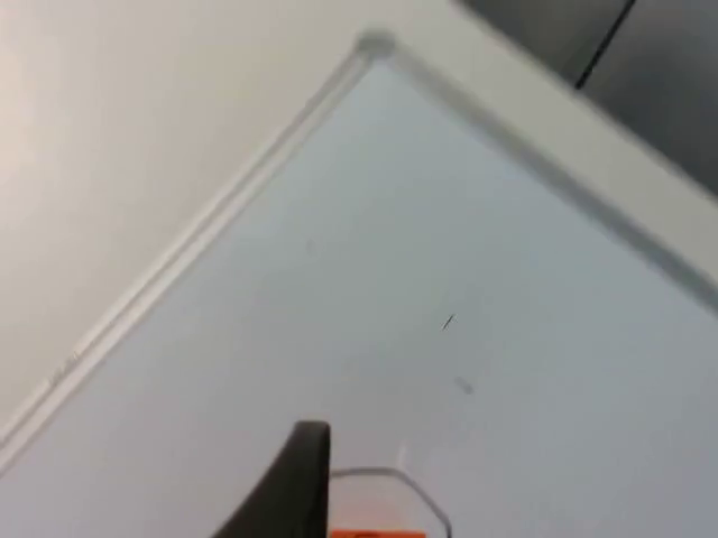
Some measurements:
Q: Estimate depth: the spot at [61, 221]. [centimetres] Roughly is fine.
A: 41
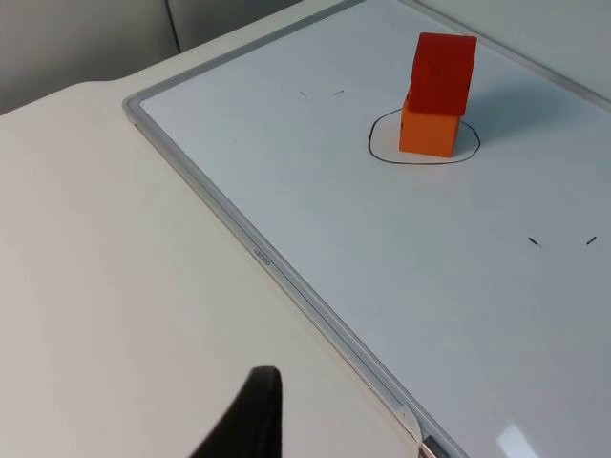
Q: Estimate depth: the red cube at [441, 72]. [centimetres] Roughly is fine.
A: 50
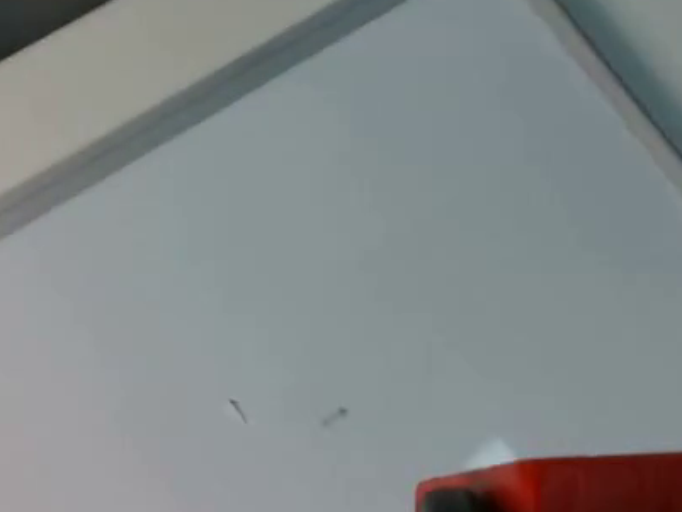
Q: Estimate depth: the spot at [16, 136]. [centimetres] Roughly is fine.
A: 45
